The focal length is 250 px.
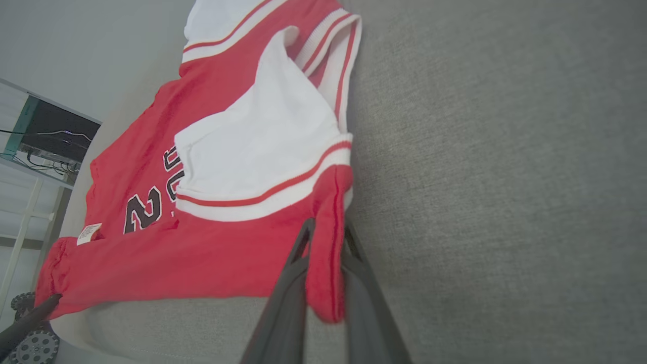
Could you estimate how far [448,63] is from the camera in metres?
0.112

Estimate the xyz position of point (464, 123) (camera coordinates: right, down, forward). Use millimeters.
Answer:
(59, -24, 104)

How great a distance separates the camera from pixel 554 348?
7.3cm

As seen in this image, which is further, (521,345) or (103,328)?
(103,328)

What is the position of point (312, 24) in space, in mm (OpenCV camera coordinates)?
(-6, -96, 151)

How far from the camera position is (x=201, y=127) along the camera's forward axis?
0.183m

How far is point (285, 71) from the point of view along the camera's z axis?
13.7cm

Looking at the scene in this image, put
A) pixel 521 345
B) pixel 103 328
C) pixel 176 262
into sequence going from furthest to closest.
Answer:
pixel 103 328
pixel 176 262
pixel 521 345

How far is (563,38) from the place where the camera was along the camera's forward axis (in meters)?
0.089

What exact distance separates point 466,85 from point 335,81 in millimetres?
65

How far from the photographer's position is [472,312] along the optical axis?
3.46 inches

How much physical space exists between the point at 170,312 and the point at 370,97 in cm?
21.3

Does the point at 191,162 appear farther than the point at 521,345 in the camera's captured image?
Yes

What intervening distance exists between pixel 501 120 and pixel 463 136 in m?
0.014

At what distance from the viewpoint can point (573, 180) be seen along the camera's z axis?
0.079m

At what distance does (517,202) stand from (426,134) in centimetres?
4.4

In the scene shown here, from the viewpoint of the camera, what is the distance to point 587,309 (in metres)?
0.069

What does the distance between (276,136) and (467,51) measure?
0.099 metres

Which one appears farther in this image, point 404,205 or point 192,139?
point 192,139

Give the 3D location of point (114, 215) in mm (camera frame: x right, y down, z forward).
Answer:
(-234, 39, 273)

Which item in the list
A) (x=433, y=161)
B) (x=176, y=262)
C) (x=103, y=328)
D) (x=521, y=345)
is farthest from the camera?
(x=103, y=328)

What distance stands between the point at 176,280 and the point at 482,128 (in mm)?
199

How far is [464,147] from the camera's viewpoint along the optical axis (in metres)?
0.102
